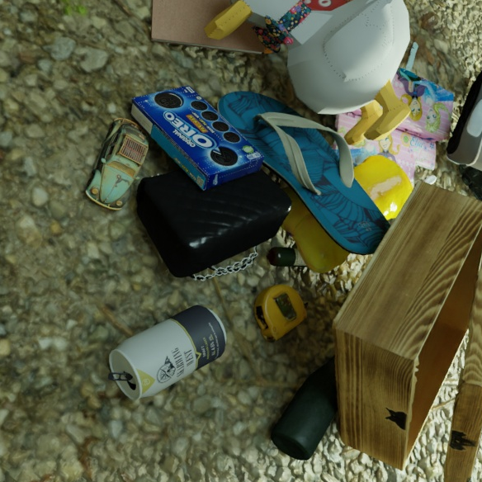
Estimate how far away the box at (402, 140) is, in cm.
111.0
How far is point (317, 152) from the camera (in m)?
0.890
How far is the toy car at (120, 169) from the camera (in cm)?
84.2
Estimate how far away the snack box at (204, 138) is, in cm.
87.4
